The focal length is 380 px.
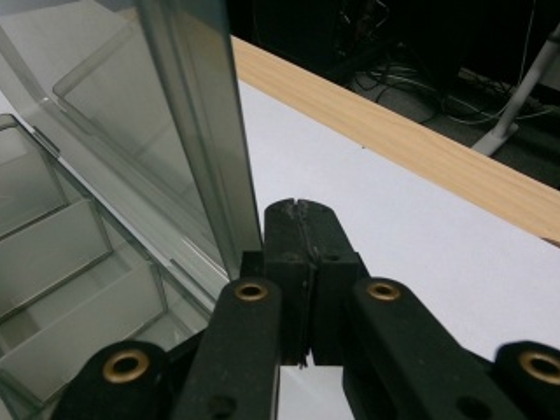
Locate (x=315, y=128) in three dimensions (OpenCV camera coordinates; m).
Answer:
(0.028, -0.064, 0.303)

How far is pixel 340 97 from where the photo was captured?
0.38 meters

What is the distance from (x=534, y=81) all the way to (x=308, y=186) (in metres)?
1.39

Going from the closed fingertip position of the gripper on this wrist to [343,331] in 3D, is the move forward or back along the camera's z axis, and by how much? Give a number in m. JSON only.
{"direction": "back", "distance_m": 0.036}

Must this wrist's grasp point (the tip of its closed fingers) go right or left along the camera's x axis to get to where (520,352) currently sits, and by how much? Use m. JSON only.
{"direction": "right", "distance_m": 0.032}

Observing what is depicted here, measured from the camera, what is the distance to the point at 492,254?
0.23 meters

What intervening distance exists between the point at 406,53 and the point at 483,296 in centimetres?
181.2

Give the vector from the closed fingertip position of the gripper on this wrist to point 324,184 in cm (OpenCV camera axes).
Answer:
(2.6, -2.3, 14.4)

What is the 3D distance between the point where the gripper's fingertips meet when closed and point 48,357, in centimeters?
10.0

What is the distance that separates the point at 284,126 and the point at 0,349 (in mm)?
226

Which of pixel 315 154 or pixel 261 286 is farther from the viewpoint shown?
pixel 315 154

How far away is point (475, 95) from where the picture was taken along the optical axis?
172.5 cm

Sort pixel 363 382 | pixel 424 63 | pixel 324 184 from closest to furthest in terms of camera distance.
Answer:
1. pixel 363 382
2. pixel 324 184
3. pixel 424 63

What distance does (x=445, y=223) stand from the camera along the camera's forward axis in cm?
24.1

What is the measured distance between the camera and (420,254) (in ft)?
0.73

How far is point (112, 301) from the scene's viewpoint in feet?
0.48

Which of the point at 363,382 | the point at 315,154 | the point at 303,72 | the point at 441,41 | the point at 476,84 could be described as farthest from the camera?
the point at 476,84

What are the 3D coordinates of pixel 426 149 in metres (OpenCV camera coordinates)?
(0.126, -0.052, 0.333)

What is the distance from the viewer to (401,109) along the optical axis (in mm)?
1595

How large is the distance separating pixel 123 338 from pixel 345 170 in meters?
0.18

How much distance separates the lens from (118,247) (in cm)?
19.8

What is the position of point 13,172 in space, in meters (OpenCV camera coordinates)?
(-0.135, -0.019, 0.185)

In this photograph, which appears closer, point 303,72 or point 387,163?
point 387,163

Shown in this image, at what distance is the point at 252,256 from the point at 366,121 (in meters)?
0.30

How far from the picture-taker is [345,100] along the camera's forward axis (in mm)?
377

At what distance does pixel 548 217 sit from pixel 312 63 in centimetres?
136.8
